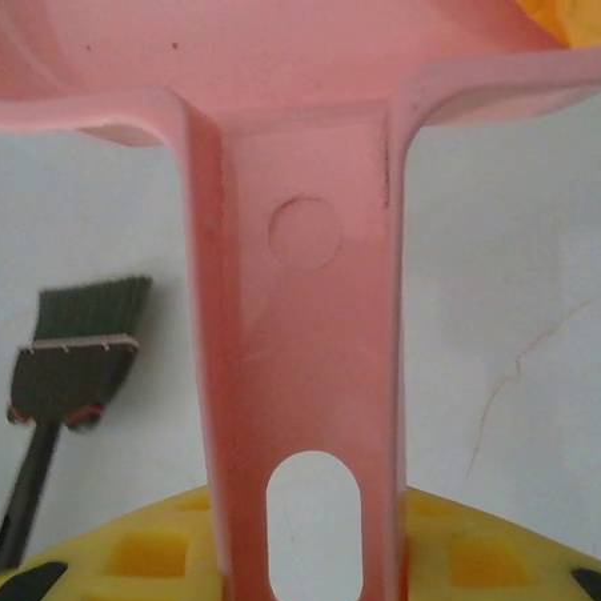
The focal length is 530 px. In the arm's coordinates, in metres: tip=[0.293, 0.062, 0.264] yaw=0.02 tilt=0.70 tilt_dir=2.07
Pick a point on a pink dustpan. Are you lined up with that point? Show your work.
Pink dustpan: at (315, 336)
Where the gripper would land, going straight down: (461, 427)
Offset right in the image ≈ 0.010 m (as if seen from straight overhead; perspective puts the point's pixel left of the landing spot)
Offset up in the image ≈ 0.028 m
Image right, in the arm's axes = (cos(yaw), sin(yaw)) = (cos(0.02), sin(0.02)) = (1.000, 0.020)
Image up, in the arm's axes = (-sin(yaw), cos(yaw)) = (-0.020, 1.000)
Move = offset right · image right + offset up · image up = 0.010 · (1.000, 0.020) + 0.028 · (-0.020, 1.000) = (0.009, 0.028) m
New position = tip + move = (0.293, 0.062) + (0.009, 0.028) = (0.302, 0.090) m
Distance to move = √(0.009² + 0.028²) = 0.029 m
Lined up (within 0.02 m)? 0.029 ≥ 0.02, so no
